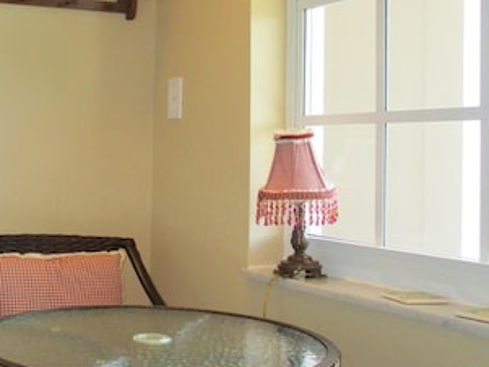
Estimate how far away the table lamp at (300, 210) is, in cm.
194.4
